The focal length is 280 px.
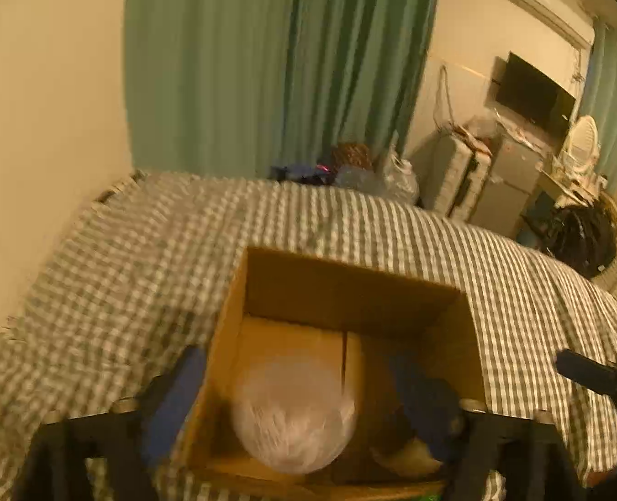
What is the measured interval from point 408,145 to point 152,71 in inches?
69.77

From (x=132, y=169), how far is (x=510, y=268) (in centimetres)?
76.8

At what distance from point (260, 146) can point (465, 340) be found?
1520 mm

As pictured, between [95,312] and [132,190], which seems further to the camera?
[132,190]

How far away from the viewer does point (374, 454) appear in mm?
203

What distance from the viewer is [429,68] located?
1.517 m

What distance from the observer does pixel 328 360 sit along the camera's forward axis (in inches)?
11.05

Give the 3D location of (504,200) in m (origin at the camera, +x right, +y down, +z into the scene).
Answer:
(1.325, -0.361, 1.547)

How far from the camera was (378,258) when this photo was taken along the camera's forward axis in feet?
1.291

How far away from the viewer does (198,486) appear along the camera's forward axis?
0.554ft

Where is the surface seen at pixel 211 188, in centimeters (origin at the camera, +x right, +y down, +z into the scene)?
(-17.6, -11.5, 48.8)

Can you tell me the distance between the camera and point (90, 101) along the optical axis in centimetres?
31.7

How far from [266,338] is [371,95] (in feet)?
6.749

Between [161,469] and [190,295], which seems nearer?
[161,469]

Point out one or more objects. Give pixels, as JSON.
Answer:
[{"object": "clear plastic jar", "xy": [294, 413]}]

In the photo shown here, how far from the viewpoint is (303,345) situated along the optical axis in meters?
0.287

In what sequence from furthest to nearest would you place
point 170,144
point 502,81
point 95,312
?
point 502,81 → point 170,144 → point 95,312

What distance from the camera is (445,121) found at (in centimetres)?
169.8
